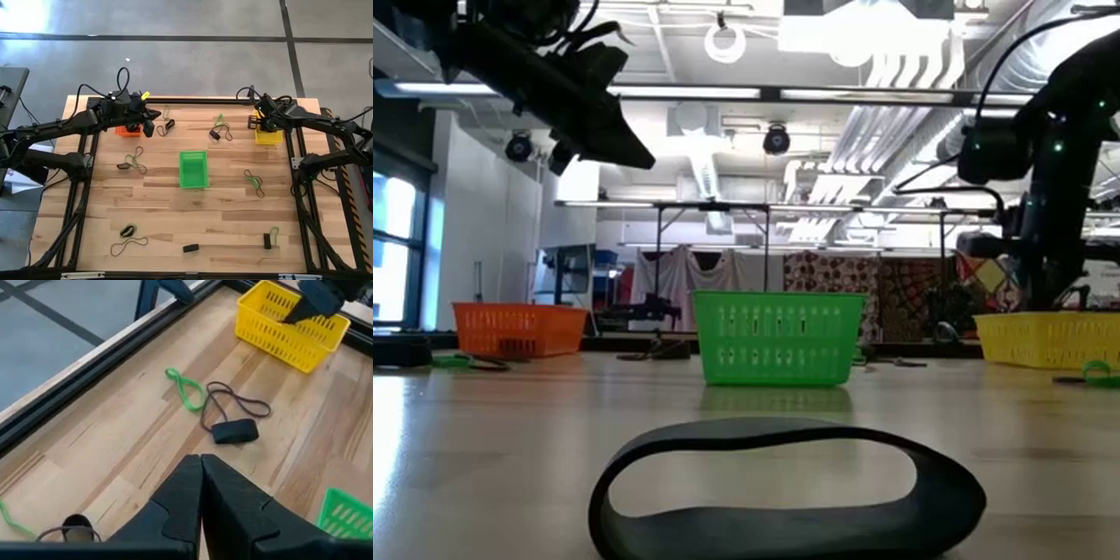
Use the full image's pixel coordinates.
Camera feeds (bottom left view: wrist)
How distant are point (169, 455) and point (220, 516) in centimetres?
29.6

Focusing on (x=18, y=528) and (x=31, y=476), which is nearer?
(x=18, y=528)

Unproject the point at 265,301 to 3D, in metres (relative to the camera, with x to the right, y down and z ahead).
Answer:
(0.133, -0.200, 0.593)

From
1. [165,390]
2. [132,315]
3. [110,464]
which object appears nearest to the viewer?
[110,464]

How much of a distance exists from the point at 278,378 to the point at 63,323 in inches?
64.98

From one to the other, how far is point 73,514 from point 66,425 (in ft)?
0.37

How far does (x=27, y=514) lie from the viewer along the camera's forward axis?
0.30m

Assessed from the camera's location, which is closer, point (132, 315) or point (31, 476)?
point (31, 476)

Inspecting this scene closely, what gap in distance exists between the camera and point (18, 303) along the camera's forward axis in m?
1.89

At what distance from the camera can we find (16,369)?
1.57 meters

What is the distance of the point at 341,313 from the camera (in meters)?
0.64

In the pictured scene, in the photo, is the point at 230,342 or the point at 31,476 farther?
the point at 230,342

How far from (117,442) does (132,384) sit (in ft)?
0.29

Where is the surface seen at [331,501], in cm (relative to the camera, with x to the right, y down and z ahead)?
(13.0, 7.3, 32.3)

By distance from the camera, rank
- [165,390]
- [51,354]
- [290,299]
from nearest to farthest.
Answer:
[165,390] < [290,299] < [51,354]

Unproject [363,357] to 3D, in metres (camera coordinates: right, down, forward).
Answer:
(0.292, -0.103, 0.590)

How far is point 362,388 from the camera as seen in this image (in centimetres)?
53.3

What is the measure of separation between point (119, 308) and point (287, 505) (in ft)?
6.33

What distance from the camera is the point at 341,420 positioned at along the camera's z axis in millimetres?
475

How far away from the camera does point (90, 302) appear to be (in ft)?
6.74

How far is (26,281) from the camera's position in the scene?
6.731 feet

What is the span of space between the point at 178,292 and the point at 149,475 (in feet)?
1.04

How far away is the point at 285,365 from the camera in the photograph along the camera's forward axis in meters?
0.53
